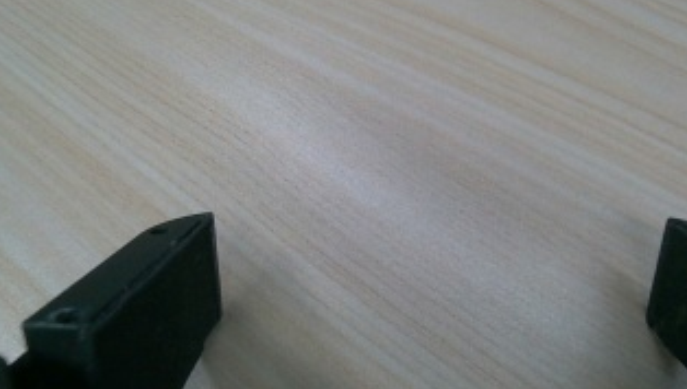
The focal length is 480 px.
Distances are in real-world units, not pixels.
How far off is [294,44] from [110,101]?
0.167 feet

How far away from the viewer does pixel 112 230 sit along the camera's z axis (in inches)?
4.43

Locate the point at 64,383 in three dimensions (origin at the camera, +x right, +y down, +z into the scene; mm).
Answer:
(-31, 21, 55)

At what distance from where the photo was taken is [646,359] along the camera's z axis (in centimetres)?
8.9

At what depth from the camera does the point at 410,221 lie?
0.354ft

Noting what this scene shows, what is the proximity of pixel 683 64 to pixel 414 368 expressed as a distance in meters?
0.11

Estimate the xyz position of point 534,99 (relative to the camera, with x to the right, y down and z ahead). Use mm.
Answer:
(51, -25, 122)

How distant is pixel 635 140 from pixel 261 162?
0.09 metres

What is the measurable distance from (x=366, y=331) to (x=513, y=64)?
83 mm

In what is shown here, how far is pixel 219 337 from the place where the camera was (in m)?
0.10

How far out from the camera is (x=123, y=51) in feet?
0.46

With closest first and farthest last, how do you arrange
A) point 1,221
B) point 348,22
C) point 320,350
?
point 320,350
point 1,221
point 348,22

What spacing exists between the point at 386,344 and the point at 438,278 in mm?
18

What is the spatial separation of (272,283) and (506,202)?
0.06m

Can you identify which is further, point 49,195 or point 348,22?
point 348,22

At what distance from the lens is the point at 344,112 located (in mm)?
124

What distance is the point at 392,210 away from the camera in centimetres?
11.0

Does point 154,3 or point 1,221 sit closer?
point 1,221

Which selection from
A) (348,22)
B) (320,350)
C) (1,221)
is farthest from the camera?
(348,22)

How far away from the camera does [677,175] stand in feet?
0.35

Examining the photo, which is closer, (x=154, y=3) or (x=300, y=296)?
(x=300, y=296)

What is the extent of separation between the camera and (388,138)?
11.9 centimetres

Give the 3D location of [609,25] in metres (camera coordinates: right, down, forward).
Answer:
(0.078, -0.050, 0.132)
